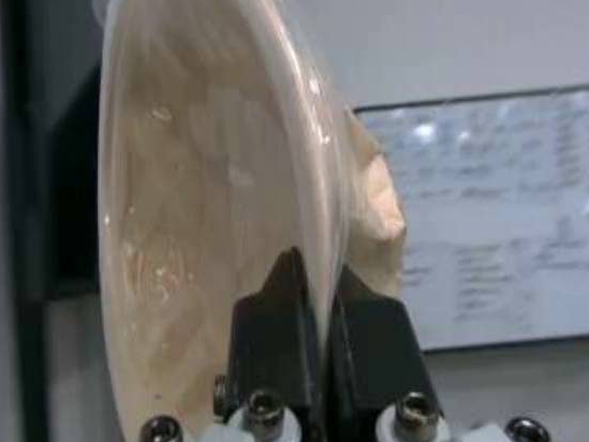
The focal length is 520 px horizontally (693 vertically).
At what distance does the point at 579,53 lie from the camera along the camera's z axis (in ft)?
7.498

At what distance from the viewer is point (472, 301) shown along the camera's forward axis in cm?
241.1

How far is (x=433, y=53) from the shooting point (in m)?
2.353

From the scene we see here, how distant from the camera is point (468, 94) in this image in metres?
2.330

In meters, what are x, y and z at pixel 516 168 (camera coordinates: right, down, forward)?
(0.978, -0.167, 2.360)

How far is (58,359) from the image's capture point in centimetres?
93.2

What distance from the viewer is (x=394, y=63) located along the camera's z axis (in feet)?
7.858

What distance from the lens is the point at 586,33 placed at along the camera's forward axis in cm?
228.1

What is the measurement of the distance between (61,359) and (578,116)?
2206mm

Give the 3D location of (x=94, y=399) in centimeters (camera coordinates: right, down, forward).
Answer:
(-43.4, 29.2, 108.3)

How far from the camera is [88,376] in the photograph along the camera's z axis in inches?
41.78

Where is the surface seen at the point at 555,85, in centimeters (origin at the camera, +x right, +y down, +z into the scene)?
(110.8, -42.9, 229.7)

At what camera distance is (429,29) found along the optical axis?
2342 millimetres
